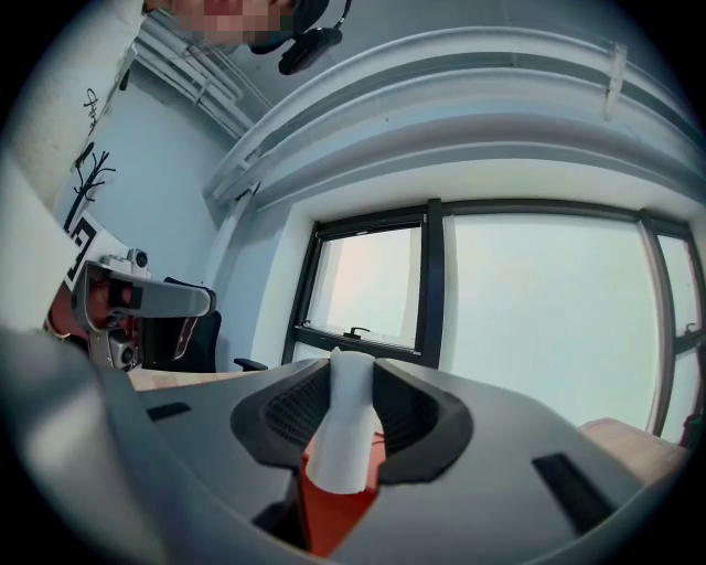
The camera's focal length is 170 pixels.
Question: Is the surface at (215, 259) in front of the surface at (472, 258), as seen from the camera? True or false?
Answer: false

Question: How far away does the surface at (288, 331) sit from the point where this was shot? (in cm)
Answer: 110.3cm

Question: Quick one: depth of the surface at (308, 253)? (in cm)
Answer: 123.9cm

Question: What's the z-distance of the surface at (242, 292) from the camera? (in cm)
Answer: 111.4cm

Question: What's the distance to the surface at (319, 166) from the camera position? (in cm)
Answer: 102.3cm

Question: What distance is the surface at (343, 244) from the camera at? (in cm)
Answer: 120.2cm

